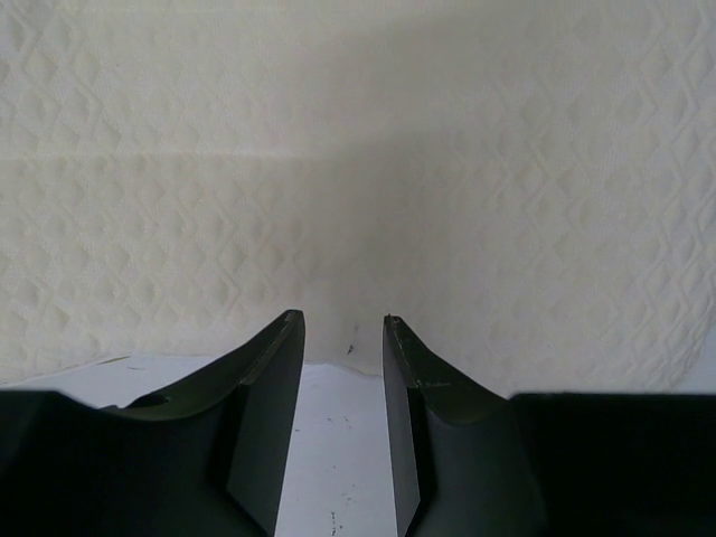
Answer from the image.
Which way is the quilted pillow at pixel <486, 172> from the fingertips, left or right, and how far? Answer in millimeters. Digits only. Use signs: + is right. 56
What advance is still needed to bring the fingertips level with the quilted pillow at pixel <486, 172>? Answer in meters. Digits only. 0.058
